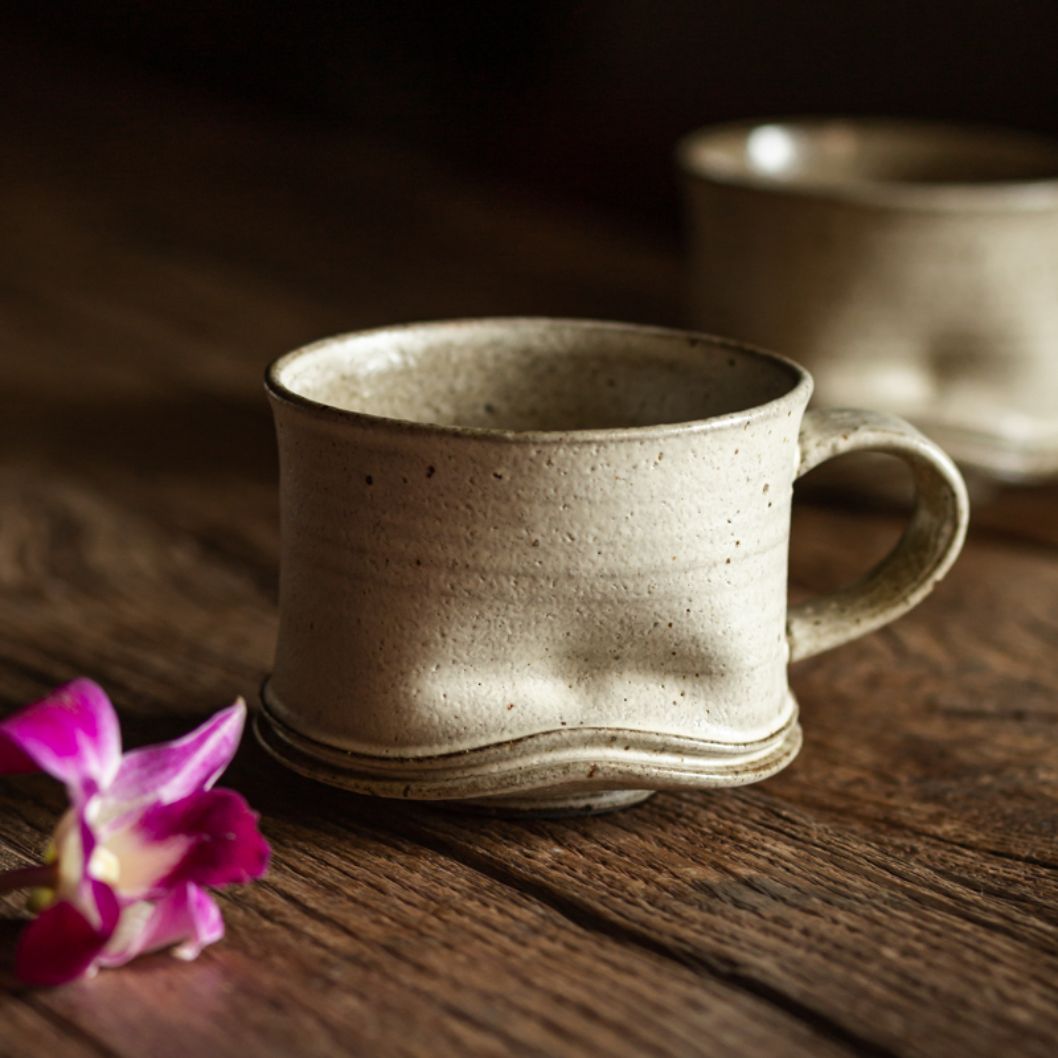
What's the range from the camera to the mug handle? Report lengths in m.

~0.389 meters

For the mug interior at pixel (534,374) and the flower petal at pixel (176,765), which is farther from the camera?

The mug interior

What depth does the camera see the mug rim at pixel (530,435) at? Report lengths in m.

~0.335 meters

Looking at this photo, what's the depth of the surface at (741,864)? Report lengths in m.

~0.359 meters

